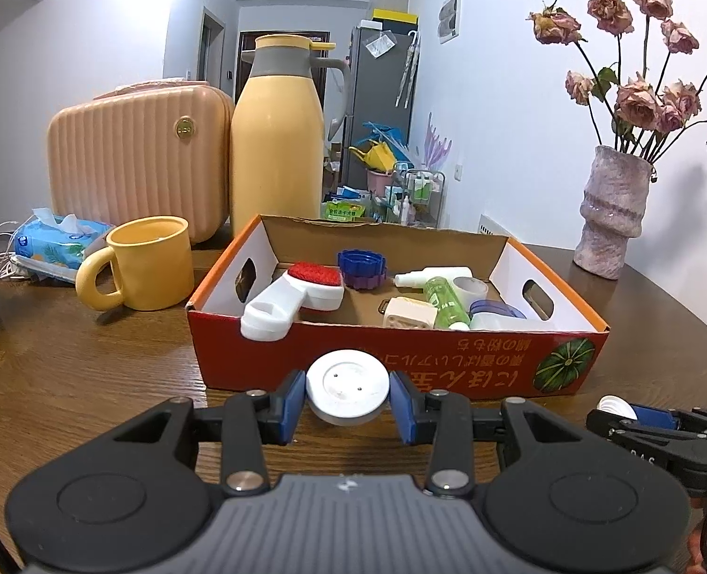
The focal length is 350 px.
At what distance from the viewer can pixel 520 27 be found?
1.033 m

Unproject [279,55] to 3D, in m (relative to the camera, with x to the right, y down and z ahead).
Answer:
(-0.097, -0.309, 0.386)

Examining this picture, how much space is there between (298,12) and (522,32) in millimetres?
3667

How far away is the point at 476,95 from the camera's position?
1522 millimetres

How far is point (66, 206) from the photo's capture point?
1.305 feet

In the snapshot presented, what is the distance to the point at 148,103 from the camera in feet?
1.190

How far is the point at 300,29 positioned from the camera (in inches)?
139.12

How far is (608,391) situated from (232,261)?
38.0 centimetres

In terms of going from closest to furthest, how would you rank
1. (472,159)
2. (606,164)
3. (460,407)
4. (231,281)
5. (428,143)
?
1. (460,407)
2. (231,281)
3. (606,164)
4. (472,159)
5. (428,143)

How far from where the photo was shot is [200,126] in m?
0.394

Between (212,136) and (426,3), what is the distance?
2867mm

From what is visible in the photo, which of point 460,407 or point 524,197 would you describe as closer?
point 460,407

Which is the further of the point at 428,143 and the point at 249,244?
the point at 428,143

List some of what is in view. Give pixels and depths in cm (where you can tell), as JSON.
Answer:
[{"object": "blue lid", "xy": [362, 263]}, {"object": "green bottle", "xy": [444, 301]}, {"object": "flat white lid", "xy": [348, 386], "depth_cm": 13.2}, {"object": "red-topped white brush", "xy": [299, 294]}, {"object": "yellow mug", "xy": [148, 261], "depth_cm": 30.2}, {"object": "cardboard box", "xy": [287, 366]}]

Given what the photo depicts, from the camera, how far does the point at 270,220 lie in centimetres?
40.9

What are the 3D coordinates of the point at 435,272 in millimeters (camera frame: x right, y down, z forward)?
(96, -17, 403)

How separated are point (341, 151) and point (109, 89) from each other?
6.939ft

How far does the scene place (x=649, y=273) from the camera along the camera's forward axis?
59.7 cm
